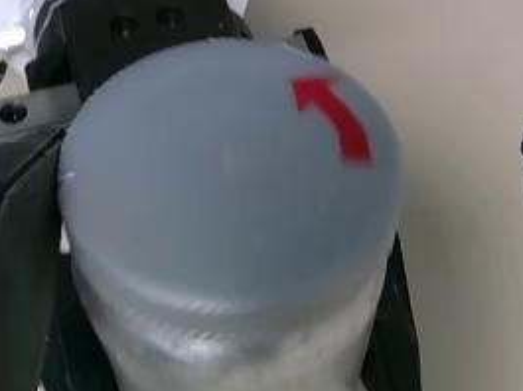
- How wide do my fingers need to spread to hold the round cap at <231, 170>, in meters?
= 0.048
